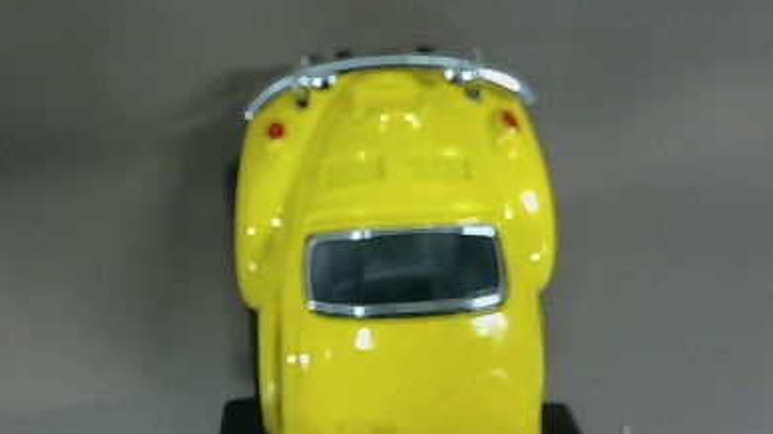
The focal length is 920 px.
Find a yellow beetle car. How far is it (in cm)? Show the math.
Location: (393, 227)
Edges: (257, 327), (540, 327)
Size in the image = 540 - 257 = 283 px
Actual size ~ 4.0 cm
Depth = focal length * actual size / size in the image = 920 * 4.0 / 283 = 13.0 cm
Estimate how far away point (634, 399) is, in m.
0.179
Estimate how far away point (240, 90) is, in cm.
15.4
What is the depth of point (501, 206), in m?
0.129
